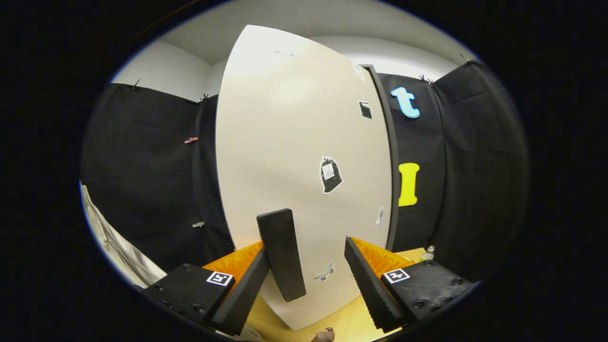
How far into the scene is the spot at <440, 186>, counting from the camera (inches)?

I'd say 30.3 in.

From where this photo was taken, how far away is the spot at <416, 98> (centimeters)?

74.0 cm from the camera.

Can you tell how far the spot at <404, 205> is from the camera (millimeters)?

Maybe 843 mm.

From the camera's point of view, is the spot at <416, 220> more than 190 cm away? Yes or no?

No

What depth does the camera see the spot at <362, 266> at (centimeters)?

8.9 cm, roughly.

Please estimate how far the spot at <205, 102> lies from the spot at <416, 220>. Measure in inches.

Roughly 74.9 in.

